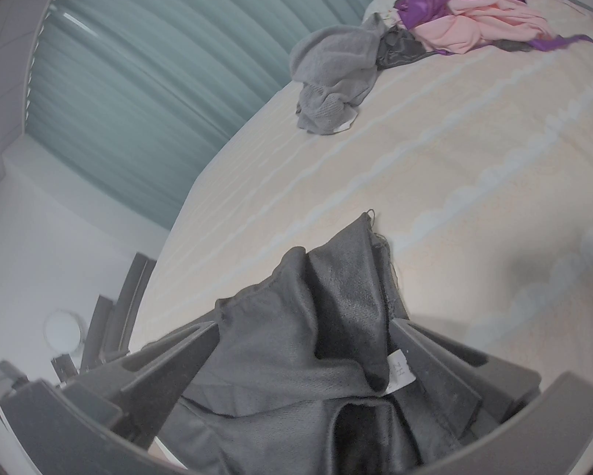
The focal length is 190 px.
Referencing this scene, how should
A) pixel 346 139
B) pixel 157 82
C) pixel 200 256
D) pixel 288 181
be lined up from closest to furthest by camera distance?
pixel 346 139
pixel 288 181
pixel 200 256
pixel 157 82

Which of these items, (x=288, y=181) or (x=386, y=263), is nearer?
(x=386, y=263)

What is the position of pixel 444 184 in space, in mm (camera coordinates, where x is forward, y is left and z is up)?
(113, -108, 37)

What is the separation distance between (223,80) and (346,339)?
1.635 metres

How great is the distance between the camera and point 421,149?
138 millimetres

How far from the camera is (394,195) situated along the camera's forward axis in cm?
14.1

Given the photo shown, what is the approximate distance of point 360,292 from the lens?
0.392 ft

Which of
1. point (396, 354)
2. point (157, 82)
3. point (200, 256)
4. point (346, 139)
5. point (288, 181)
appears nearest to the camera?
point (396, 354)

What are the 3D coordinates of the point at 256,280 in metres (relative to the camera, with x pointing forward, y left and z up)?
(0.211, 0.045, -0.049)

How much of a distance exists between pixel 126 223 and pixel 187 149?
4.281ft

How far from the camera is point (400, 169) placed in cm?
14.6

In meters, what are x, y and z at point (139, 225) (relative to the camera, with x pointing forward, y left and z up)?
(1.969, 1.969, 0.139)

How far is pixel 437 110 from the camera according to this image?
5.51 inches

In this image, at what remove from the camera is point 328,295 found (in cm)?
13.3

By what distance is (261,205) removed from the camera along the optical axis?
29.4 centimetres

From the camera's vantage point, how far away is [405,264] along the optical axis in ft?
0.371

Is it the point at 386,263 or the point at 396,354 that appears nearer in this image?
the point at 396,354

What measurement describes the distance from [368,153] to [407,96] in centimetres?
10.7

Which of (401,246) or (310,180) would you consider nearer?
(401,246)

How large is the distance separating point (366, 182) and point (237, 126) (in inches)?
60.83

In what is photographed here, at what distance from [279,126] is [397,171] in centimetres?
41.7

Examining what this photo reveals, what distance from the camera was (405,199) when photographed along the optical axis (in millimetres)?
132

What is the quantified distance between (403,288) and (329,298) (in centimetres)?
5.1
